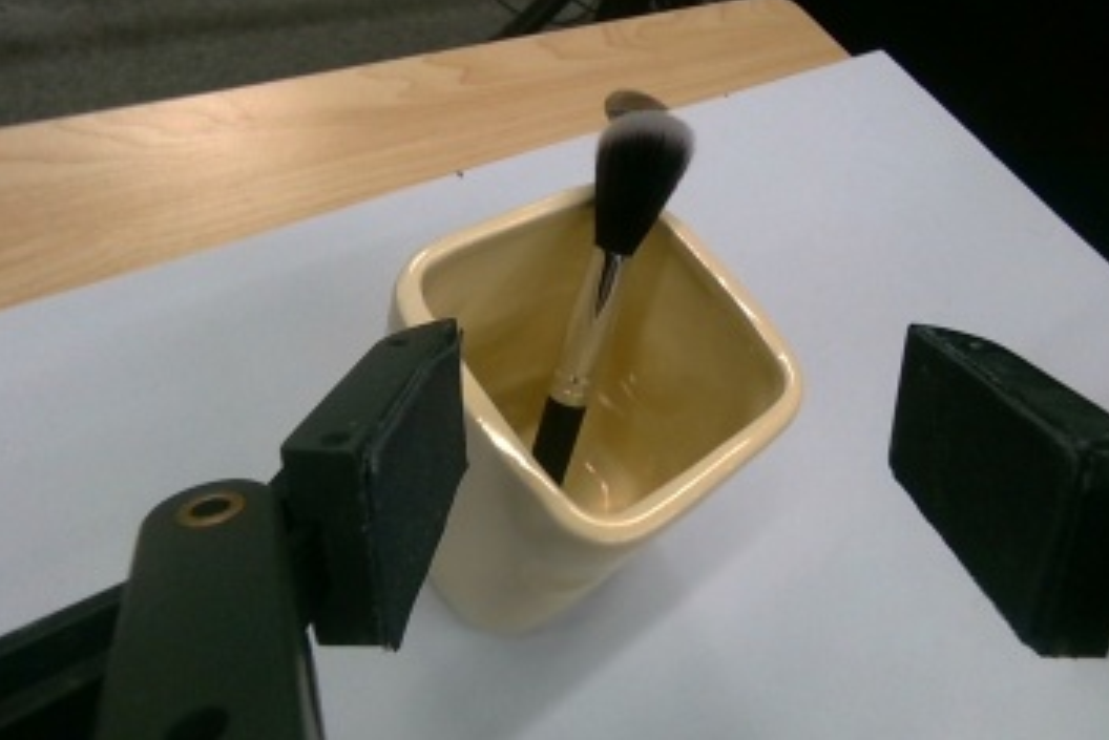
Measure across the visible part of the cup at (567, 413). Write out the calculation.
Physical span ≈ 7.9 cm
Edge pixels: (431, 246), (660, 527)
Span in pixels = √((660 − 431)² + (527 − 246)²) = 362 px
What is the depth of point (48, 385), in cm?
21.9
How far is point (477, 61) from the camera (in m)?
0.402
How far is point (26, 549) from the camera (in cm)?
19.6
